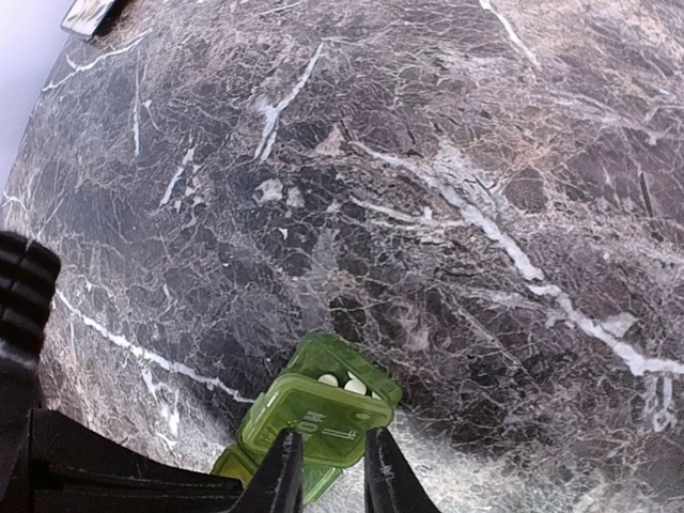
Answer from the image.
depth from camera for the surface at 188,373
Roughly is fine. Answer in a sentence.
The distance between the lens and the surface at 188,373 is 175 millimetres.

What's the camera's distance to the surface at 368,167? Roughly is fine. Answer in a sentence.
The surface at 368,167 has a depth from the camera of 148 millimetres.

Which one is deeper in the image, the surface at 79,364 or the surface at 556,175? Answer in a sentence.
Between the surface at 556,175 and the surface at 79,364, the more distant from the lens is the surface at 79,364.

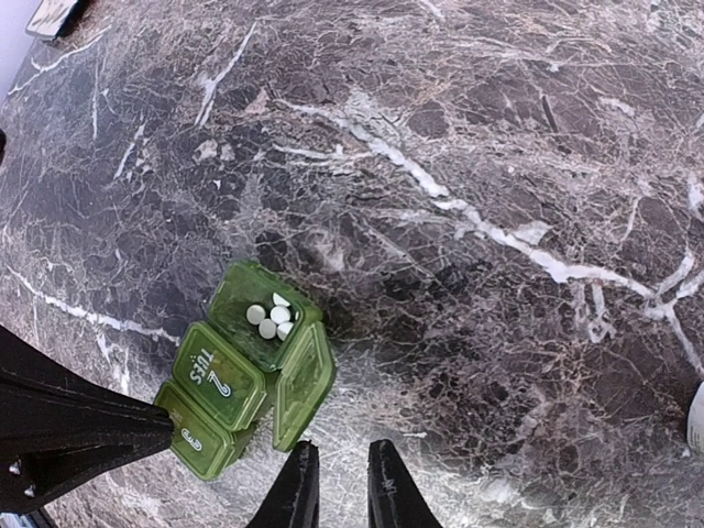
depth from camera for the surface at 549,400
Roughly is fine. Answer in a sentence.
The distance between the lens and the surface at 549,400 is 113 millimetres.

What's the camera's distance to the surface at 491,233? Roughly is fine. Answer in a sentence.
The surface at 491,233 has a depth from the camera of 128 millimetres.

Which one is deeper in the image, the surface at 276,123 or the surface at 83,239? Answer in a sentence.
Between the surface at 83,239 and the surface at 276,123, the more distant from the lens is the surface at 83,239.

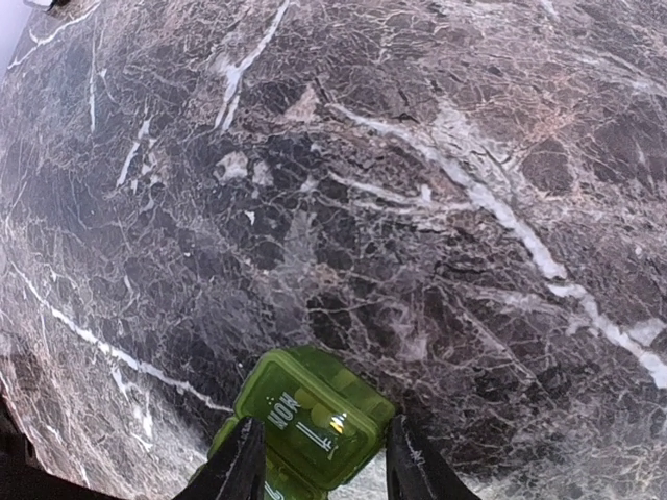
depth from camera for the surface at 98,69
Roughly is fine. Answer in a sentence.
The distance between the lens and the surface at 98,69 is 186 millimetres.

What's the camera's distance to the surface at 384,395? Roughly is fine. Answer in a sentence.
The surface at 384,395 has a depth from the camera of 108 millimetres.

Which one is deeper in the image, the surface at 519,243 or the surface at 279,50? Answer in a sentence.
Between the surface at 279,50 and the surface at 519,243, the more distant from the lens is the surface at 279,50.

